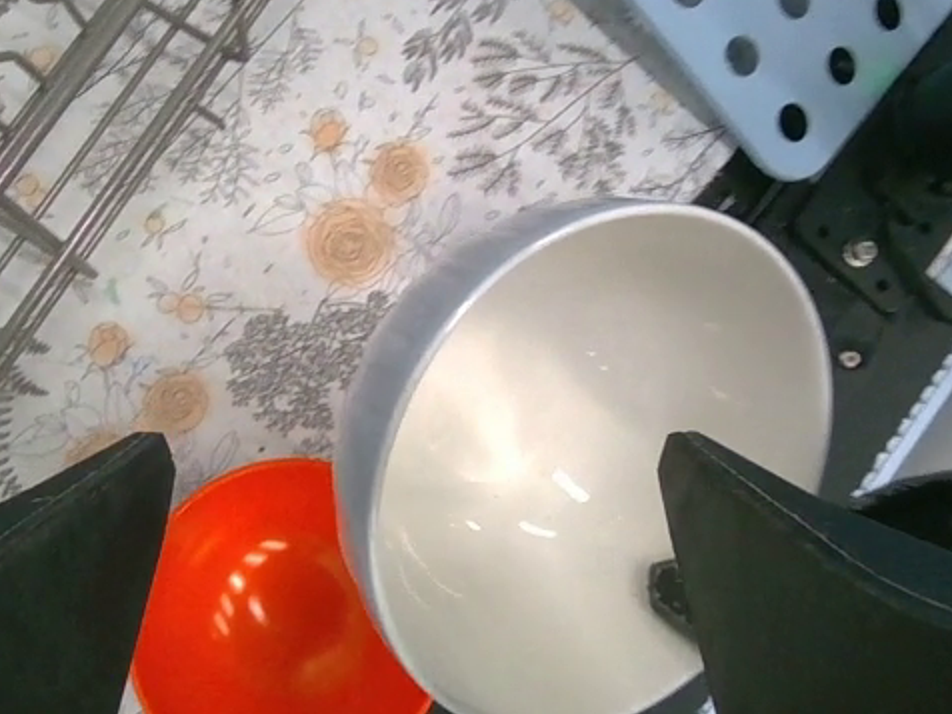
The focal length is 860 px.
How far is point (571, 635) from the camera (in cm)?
20.8
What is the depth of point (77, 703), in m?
0.107
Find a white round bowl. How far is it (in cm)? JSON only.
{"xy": [609, 327], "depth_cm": 21.2}
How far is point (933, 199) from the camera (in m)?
0.436
